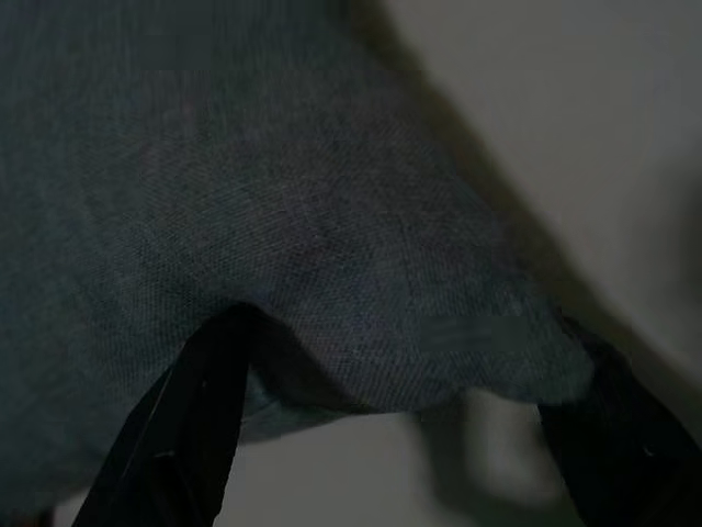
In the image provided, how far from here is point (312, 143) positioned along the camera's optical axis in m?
0.089

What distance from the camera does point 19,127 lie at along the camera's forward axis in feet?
0.386

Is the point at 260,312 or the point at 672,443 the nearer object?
the point at 672,443

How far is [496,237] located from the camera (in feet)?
0.282

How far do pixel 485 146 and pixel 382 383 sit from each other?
7.4 cm

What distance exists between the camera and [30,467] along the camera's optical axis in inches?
5.80

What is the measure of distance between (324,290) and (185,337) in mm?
38

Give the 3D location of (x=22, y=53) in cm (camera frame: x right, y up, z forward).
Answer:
(-8.7, 5.4, 11.8)

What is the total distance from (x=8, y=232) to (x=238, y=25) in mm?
84

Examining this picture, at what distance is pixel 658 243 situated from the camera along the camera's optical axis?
0.100 m

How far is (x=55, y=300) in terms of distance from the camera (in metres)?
0.115

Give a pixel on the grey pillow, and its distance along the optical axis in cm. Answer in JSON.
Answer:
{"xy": [275, 198], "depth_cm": 8.9}

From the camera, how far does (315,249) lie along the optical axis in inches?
3.44

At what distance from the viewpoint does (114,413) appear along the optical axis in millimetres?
117

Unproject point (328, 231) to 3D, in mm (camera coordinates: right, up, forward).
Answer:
(-5, 5, 86)

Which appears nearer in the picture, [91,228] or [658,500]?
[658,500]

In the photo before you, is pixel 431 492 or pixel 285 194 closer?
pixel 285 194
